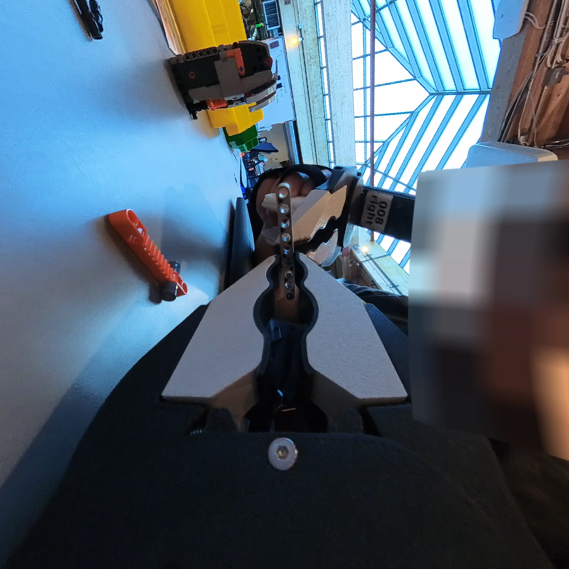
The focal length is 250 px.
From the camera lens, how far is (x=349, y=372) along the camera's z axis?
2.77 inches

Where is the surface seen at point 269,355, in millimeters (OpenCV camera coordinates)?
(-4, 21, 76)

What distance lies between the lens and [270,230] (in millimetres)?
236

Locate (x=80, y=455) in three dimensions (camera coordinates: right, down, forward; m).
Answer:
(-0.044, 0.036, 0.055)

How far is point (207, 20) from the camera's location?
0.400m

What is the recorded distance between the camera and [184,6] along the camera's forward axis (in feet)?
1.287

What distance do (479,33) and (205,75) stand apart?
5690mm

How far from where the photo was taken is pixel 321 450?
0.168ft

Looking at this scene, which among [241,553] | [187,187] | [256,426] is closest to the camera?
[241,553]

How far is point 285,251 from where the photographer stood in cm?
14.2

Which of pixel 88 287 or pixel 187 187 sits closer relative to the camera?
pixel 88 287

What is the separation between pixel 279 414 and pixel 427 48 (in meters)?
7.147

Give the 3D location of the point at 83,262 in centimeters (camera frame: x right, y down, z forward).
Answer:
(-6.8, -0.8, 8.7)

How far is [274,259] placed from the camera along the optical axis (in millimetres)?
125

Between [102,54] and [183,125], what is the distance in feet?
0.481

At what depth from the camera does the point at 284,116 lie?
3497 mm

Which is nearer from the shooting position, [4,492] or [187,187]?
[4,492]

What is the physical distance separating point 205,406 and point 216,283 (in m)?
0.189

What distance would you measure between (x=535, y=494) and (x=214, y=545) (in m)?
0.394

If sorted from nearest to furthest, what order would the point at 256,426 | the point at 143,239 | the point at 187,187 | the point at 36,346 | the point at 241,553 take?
1. the point at 241,553
2. the point at 36,346
3. the point at 143,239
4. the point at 187,187
5. the point at 256,426

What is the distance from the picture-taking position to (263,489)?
46 millimetres

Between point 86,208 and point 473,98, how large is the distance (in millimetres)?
6623

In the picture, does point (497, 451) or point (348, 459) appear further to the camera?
point (497, 451)
